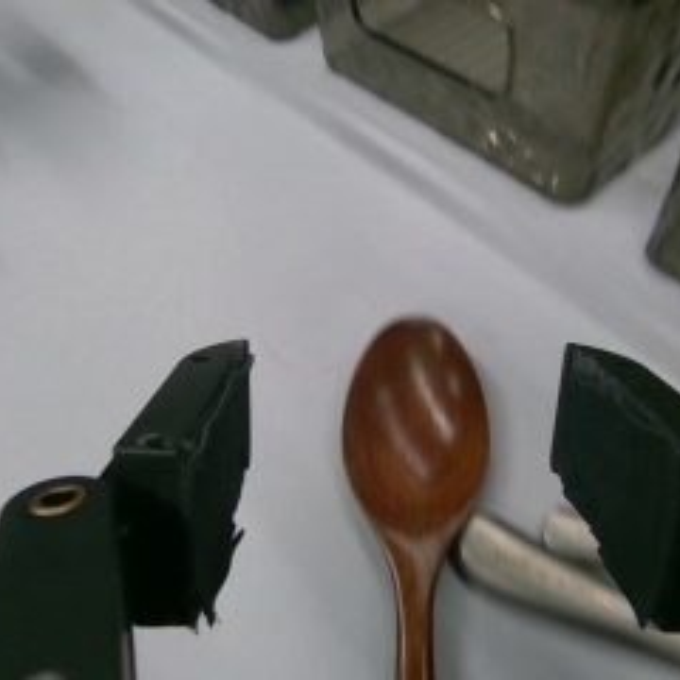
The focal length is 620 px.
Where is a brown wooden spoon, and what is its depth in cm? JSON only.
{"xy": [415, 417], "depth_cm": 17.1}
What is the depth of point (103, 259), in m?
0.24
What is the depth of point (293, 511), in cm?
17.7
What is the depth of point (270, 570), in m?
0.17
